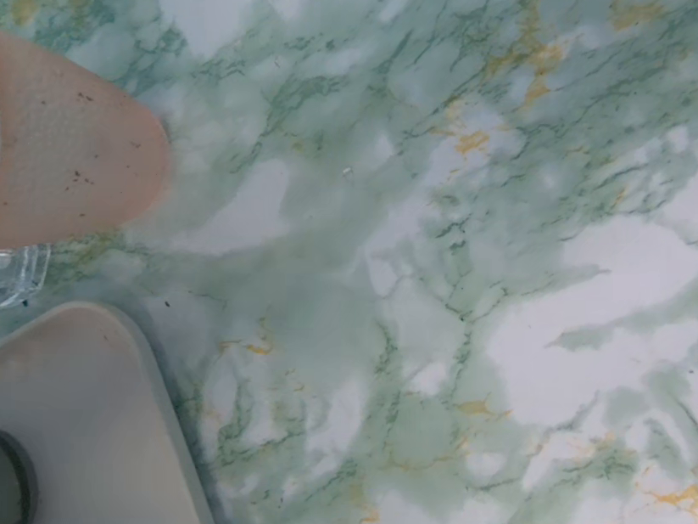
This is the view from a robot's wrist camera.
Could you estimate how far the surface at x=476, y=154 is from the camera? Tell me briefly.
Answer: The depth is 8.2 in.
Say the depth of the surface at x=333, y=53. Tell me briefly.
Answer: Looks like 9.2 in.
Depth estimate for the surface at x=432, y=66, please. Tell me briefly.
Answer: Looks like 8.5 in.
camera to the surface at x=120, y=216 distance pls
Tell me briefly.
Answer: It's about 10.2 in away.
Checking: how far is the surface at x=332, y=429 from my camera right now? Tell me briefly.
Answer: Depth: 9.5 in.
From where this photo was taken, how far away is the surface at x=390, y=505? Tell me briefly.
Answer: That's 9.1 in.
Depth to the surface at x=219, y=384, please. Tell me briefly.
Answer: Its depth is about 10.5 in.
